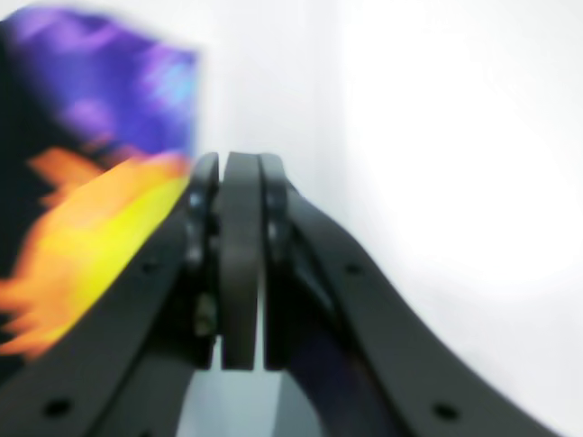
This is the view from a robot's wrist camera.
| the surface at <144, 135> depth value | 215 millimetres |
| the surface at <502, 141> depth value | 204 millimetres |
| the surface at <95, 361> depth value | 63 millimetres |
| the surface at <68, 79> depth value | 217 millimetres |
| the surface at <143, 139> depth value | 215 millimetres |
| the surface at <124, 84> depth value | 216 millimetres |
